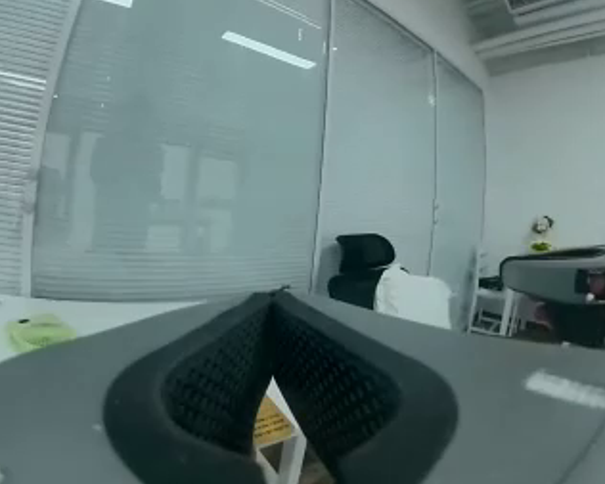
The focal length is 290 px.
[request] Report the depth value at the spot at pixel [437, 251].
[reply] 203.7 centimeters
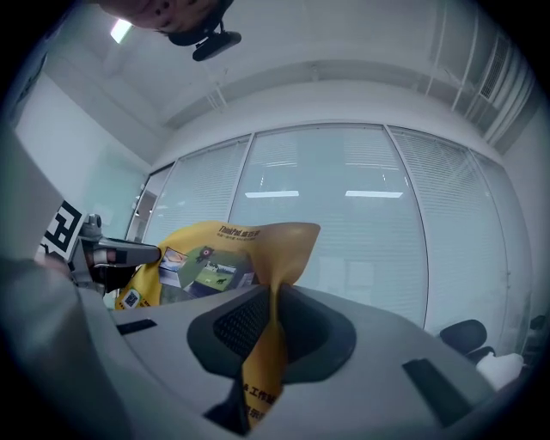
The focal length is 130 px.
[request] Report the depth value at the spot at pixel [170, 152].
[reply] 144.5 centimeters
